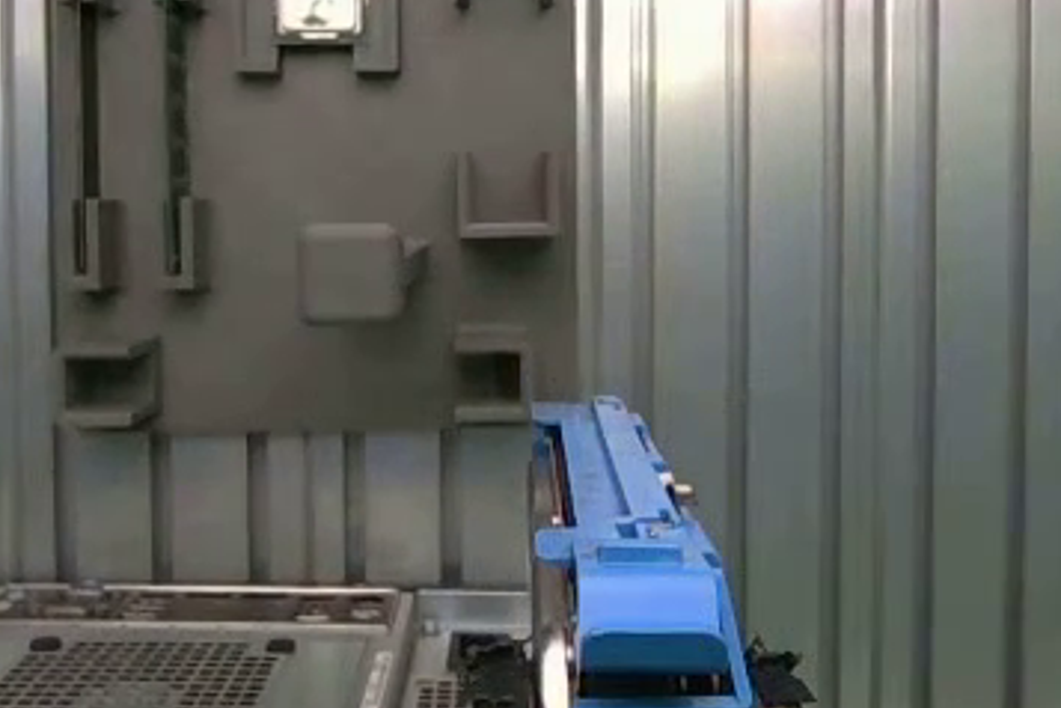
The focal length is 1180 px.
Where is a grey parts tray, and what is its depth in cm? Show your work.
Position in the image: (313, 84)
Endpoints: (56, 163), (573, 158)
Apparent size = √((573 − 56)² + (163 − 158)²) = 517 px
Actual size ≈ 20.4 cm
Depth = focal length × actual size / apparent size = 1180 × 20.4 / 517 = 46.6 cm
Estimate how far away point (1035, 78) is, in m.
0.49
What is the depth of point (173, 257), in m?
0.45
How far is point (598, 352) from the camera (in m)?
0.48
